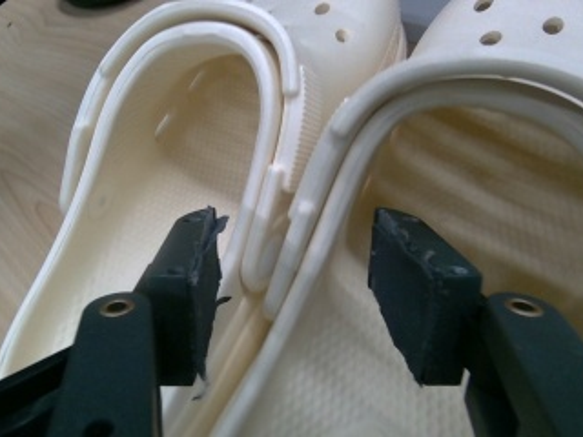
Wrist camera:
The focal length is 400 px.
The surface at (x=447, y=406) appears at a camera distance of 13.6 cm.
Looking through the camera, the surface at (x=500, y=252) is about 16.5 cm away.
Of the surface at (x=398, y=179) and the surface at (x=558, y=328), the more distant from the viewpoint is the surface at (x=398, y=179).
